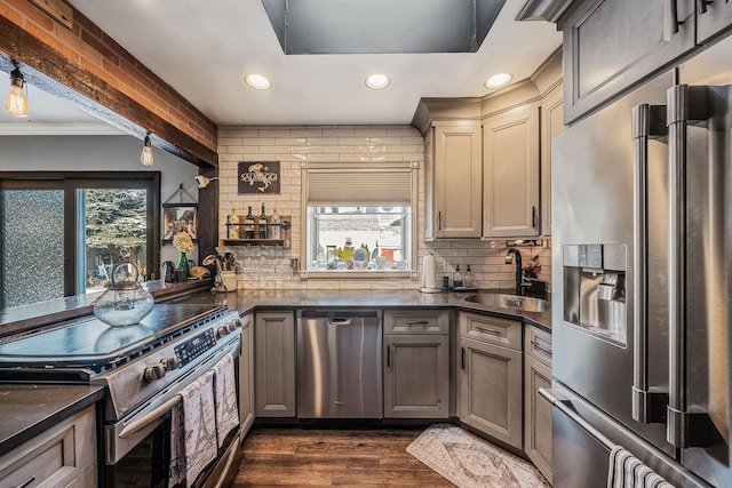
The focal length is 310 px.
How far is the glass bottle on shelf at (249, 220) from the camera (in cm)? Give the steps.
Opposite edges: (249, 206), (249, 239)
Real size: about 30.2 cm
Apparent size = 239 - 206 = 33 px
Depth = focal length * real size / apparent size = 310 * 30.2 / 33 = 283.7 cm
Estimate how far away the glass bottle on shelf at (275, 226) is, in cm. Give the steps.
Opposite edges: (275, 209), (276, 239)
Real size: about 27.5 cm
Apparent size = sqrt((276 - 275)^2 + (239 - 209)^2) = 30 px
Depth = focal length * real size / apparent size = 310 * 27.5 / 30 = 284.2 cm
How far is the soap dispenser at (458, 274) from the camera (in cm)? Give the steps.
Opposite edges: (457, 264), (457, 287)
Real size: about 21.1 cm
Apparent size = 287 - 264 = 23 px
Depth = focal length * real size / apparent size = 310 * 21.1 / 23 = 284.4 cm
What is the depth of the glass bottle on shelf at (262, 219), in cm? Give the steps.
Opposite edges: (262, 203), (262, 239)
Real size: about 32.4 cm
Apparent size = 239 - 203 = 36 px
Depth = focal length * real size / apparent size = 310 * 32.4 / 36 = 279.0 cm
